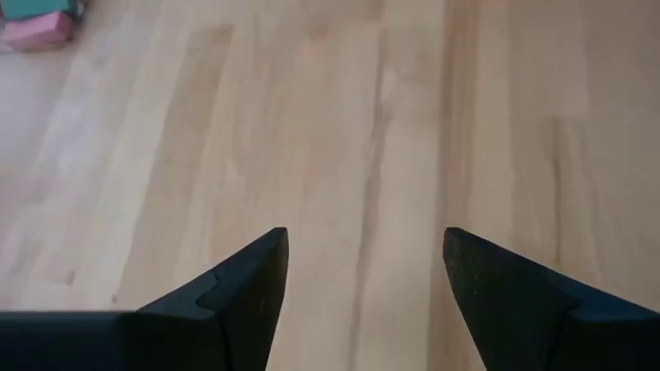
What's the distance to point (444, 17) from the camera position? Round it.
26 cm, roughly.
What's the distance to point (298, 256) from the camera position? Round it.
23 cm, roughly.
What's the distance to point (411, 170) from the camera position? Round it.
23 cm, roughly.
